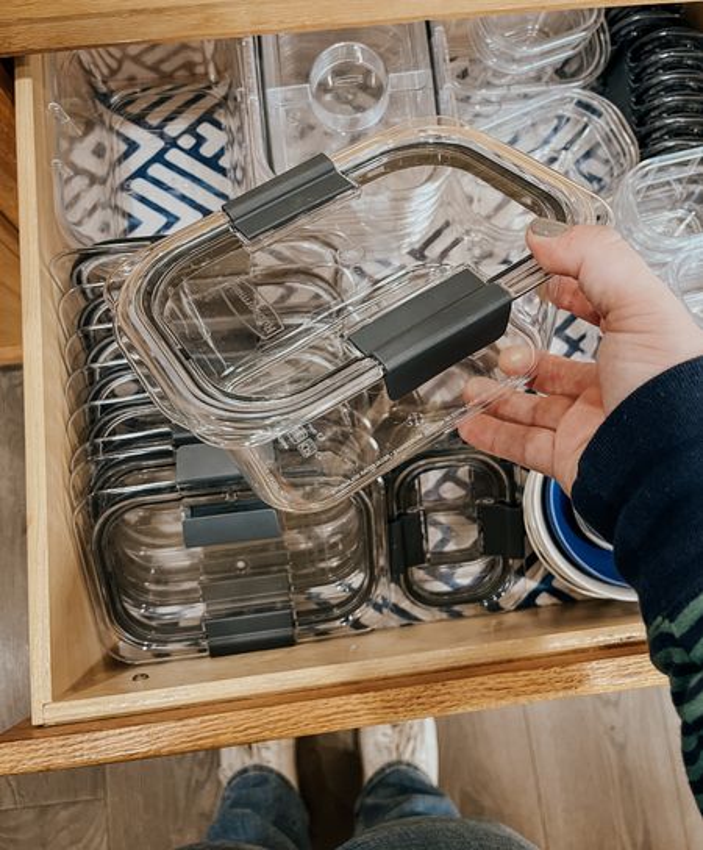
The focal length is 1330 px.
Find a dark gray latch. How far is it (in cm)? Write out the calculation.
Position in the image: (435, 330)
Edge pixels: (377, 360), (508, 292)
Apparent span = sqrt((508 - 377)^2 + (360 - 292)^2) = 148 px
True span ≈ 5.6 cm
Depth = focal length * true span / apparent span = 1330 * 5.6 / 148 = 50.3 cm
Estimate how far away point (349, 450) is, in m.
0.596
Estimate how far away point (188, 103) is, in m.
0.705
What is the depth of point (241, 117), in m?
0.679
